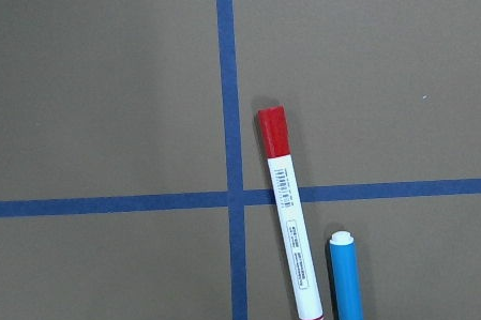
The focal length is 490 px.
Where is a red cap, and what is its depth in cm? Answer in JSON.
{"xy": [274, 133], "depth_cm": 30.2}
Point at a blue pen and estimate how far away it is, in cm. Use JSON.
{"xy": [350, 309], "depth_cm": 31.3}
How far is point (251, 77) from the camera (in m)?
0.311
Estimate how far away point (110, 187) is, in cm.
30.7
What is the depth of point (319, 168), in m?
0.318
